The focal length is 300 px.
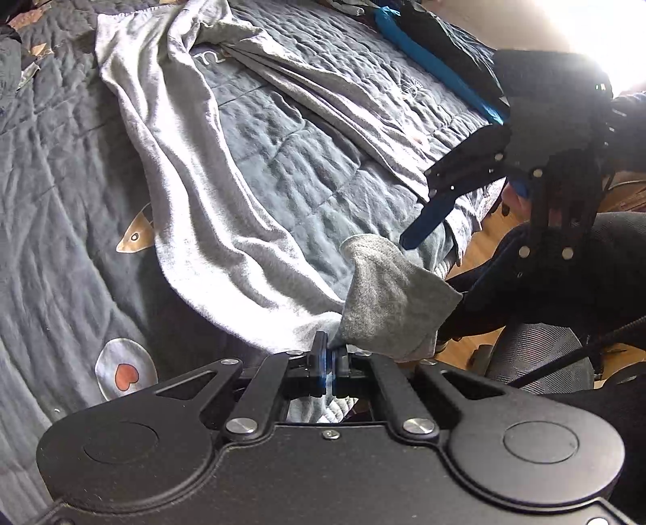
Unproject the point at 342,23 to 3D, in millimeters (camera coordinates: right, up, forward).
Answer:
(33, 664, 627)

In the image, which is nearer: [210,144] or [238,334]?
[238,334]

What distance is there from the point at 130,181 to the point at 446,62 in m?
0.80

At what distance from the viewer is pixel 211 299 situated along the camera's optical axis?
27.6 centimetres

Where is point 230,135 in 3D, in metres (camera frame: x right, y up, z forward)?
(-0.135, 0.176, 0.366)

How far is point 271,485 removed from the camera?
4.2 centimetres

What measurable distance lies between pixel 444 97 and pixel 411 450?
2.540 feet

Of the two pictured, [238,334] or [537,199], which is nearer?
[537,199]

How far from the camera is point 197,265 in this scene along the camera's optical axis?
10.92 inches

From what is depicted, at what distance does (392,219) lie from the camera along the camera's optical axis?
388 mm

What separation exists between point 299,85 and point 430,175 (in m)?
0.34

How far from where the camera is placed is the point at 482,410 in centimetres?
6.0

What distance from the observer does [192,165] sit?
0.32m

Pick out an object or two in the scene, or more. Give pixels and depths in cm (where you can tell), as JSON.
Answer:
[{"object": "dark grey quilt", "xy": [61, 210]}, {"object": "chair seat", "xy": [537, 355]}, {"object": "grey pants", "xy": [210, 226], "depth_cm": 30.1}]

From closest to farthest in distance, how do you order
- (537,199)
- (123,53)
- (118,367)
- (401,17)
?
(537,199) → (118,367) → (123,53) → (401,17)

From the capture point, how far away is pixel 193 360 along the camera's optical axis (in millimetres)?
250

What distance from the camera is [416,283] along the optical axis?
172 millimetres
